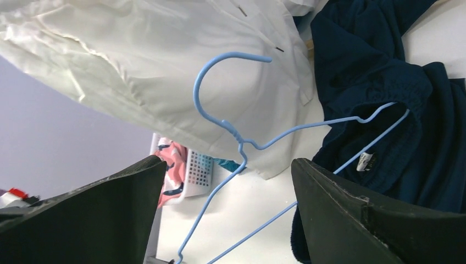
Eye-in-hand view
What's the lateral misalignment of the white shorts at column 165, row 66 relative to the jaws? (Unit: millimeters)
77 millimeters to the left
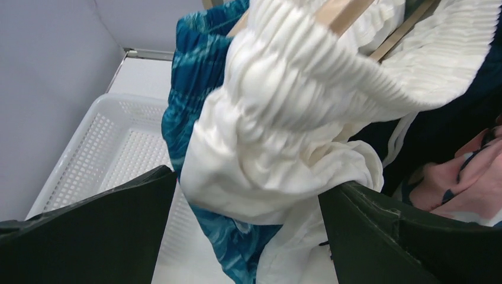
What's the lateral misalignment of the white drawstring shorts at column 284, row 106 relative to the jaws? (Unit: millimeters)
14 millimeters to the right
